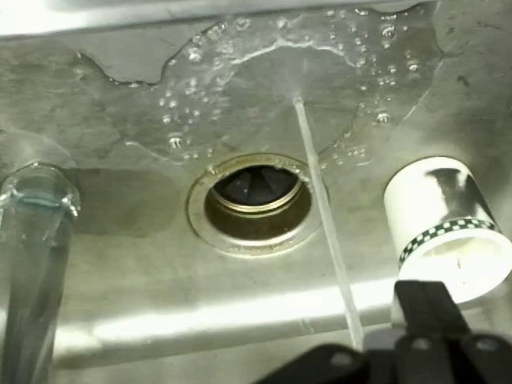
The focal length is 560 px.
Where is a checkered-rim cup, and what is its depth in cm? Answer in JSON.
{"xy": [445, 206], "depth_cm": 39.7}
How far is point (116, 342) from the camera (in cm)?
51.6
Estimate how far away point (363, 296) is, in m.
0.535
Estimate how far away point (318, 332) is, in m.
0.532
